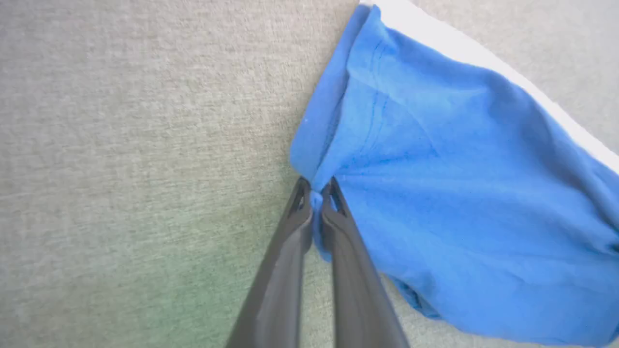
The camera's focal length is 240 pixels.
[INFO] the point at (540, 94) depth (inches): 7
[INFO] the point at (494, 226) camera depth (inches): 5
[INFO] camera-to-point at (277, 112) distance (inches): 5
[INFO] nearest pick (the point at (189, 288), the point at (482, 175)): point at (189, 288)
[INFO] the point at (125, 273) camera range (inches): 4
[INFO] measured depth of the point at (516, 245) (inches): 5
